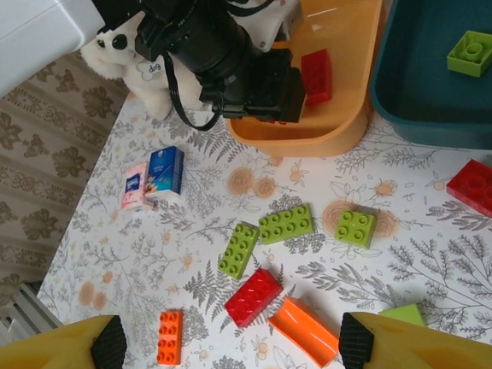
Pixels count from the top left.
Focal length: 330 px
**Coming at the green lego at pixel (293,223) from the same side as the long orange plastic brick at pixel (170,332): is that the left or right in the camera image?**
Left.

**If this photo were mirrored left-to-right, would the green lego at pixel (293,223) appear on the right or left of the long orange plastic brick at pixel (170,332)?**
Left.

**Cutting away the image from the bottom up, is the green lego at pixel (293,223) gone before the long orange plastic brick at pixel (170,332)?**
No.

